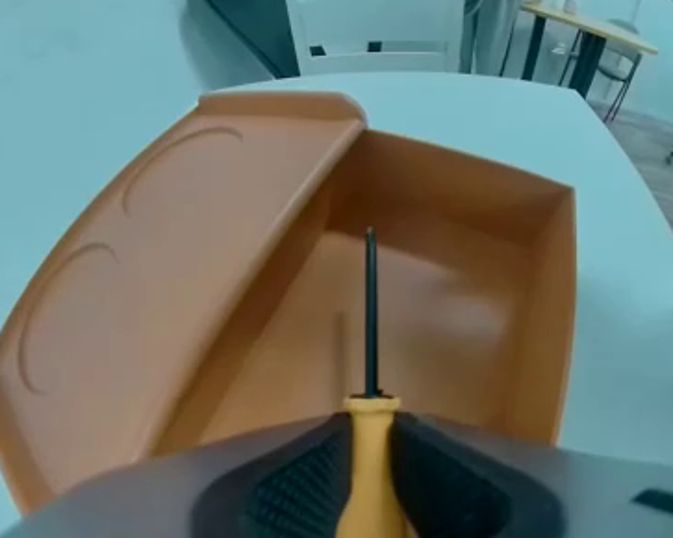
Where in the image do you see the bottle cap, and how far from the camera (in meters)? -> I can't answer that: there isn't a bottle cap in the photo.
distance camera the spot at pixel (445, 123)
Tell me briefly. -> Somewhere near 0.255 metres.
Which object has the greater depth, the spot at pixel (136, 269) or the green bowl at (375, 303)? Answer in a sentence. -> I can't see the green bowl here.
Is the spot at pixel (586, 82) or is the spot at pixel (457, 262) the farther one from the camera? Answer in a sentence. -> The spot at pixel (586, 82) is more distant.
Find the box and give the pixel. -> (451, 268)
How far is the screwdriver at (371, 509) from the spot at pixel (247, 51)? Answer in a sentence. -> They're about 1.303 metres apart.
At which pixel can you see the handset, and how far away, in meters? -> No handset in view, so I can't say.
